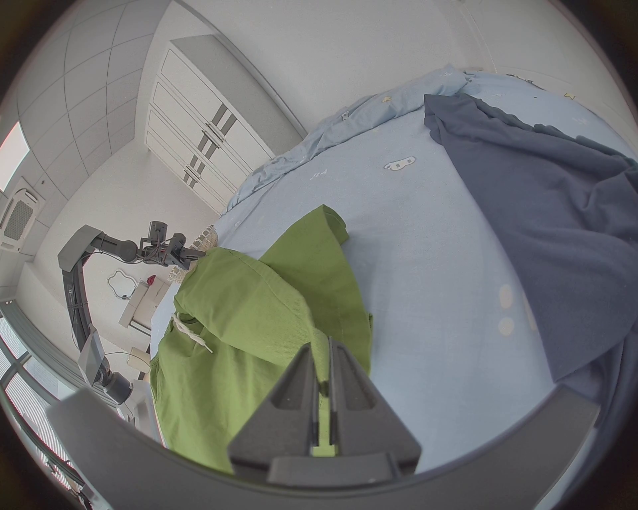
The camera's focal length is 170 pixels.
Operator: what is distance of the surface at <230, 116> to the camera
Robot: Close to 1.035 metres.
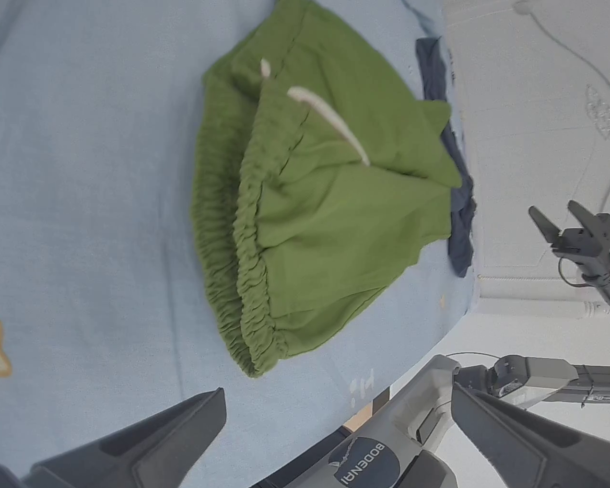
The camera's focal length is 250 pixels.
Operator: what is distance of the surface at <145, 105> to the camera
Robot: Close to 0.122 metres.
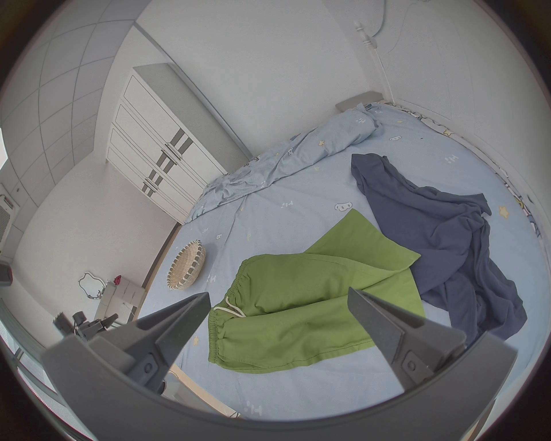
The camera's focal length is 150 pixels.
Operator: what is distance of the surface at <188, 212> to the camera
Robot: Close to 2.049 metres.
